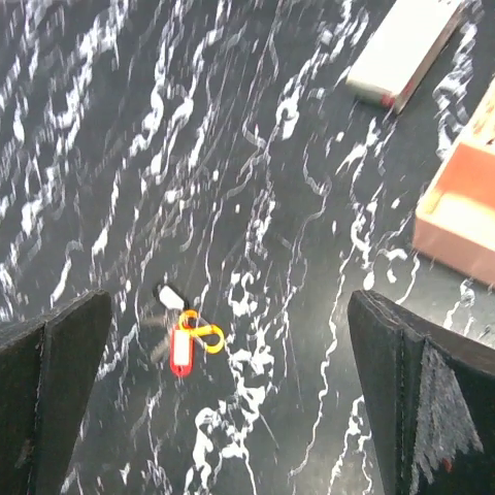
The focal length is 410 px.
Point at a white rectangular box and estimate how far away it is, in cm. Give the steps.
Pixel: (406, 46)
Opposite edges: (378, 27), (433, 62)
Span in the image = √((433 - 378)² + (62 - 27)²) = 65 px
Real span ≈ 6.1 cm
Depth = focal length × real span / span in the image = 410 × 6.1 / 65 = 38.5 cm
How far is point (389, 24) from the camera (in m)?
0.380
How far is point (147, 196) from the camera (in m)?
0.462
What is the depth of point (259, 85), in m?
0.452
